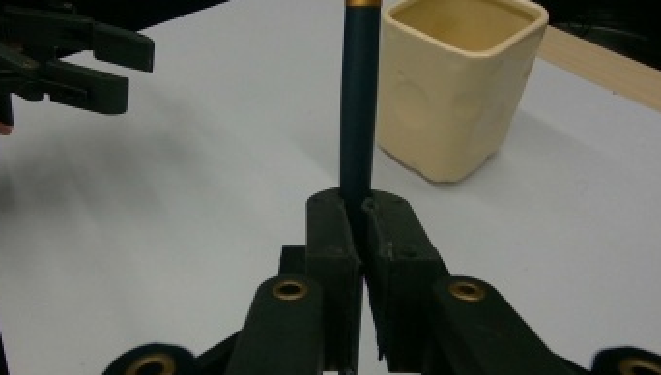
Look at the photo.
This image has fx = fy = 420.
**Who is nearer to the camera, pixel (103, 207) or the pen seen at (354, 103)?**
The pen seen at (354, 103)

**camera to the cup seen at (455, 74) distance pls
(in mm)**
238 millimetres

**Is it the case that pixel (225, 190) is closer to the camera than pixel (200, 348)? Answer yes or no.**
No

